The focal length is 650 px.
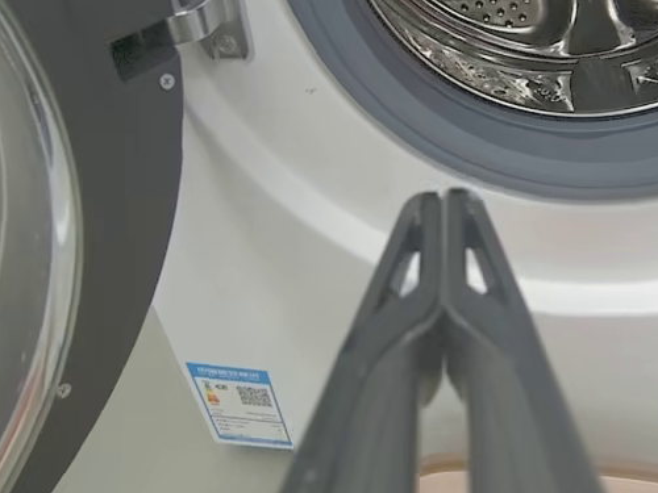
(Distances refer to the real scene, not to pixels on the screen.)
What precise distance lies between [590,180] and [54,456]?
1.018ft

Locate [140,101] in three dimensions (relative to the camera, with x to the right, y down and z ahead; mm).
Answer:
(-87, -68, 320)

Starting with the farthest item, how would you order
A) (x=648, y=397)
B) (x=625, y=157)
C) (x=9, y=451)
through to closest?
(x=648, y=397), (x=625, y=157), (x=9, y=451)

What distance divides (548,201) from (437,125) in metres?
0.087

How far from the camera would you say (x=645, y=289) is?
0.405 meters

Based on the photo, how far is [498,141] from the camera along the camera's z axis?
377mm

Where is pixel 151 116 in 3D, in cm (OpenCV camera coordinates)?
(-8.4, -6.3, 32.8)

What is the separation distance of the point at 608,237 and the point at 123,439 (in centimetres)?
52.6

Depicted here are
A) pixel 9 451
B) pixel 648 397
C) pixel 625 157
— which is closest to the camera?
pixel 9 451

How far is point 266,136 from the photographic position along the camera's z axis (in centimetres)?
40.9

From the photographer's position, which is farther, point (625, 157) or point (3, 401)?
point (625, 157)

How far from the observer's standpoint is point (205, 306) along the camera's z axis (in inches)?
19.95

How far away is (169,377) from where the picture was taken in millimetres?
756

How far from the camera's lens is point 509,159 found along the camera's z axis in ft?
1.231

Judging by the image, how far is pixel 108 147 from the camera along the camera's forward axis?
31.2 centimetres

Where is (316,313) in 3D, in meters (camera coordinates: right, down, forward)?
(-0.008, 0.047, 0.481)

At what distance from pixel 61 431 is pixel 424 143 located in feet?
0.763

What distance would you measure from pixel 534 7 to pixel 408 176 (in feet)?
1.297

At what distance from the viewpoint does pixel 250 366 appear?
549mm

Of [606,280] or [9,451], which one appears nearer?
[9,451]

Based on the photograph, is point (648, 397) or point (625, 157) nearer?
point (625, 157)

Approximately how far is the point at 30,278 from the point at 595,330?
0.331m

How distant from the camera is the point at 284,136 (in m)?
0.406
